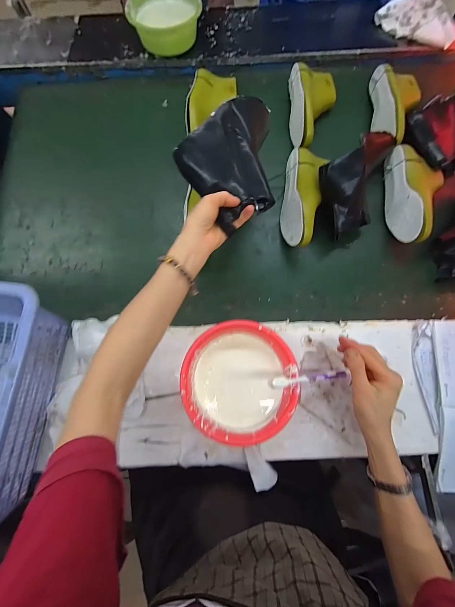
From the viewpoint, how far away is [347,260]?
576 millimetres

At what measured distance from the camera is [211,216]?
1.251 feet

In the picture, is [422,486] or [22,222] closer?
[422,486]

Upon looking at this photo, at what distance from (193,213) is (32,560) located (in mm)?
374

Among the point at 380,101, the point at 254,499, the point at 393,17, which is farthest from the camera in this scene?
the point at 393,17

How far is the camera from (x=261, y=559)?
295mm

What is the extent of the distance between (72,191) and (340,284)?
69.2 centimetres

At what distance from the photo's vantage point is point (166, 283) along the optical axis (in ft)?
1.131

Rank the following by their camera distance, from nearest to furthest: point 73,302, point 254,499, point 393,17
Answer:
1. point 254,499
2. point 73,302
3. point 393,17

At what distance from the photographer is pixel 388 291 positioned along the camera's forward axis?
558 millimetres

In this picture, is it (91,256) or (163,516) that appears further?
(91,256)

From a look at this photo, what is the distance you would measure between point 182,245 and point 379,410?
1.214 ft

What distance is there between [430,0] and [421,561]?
4.129 feet

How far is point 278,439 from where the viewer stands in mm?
470

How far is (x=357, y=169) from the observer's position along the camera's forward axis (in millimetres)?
476

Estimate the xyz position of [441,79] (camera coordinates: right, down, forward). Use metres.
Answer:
(0.605, -0.634, 0.709)

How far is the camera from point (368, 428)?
0.373 m

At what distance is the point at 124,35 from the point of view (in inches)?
28.00

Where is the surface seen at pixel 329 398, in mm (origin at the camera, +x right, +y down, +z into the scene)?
(192, 177, 474)

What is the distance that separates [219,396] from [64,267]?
1.512ft

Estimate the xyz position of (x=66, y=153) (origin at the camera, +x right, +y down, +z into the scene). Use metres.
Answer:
(-0.420, -0.392, 0.649)

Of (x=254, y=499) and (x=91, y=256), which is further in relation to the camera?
(x=91, y=256)

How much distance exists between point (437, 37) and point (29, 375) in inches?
48.74
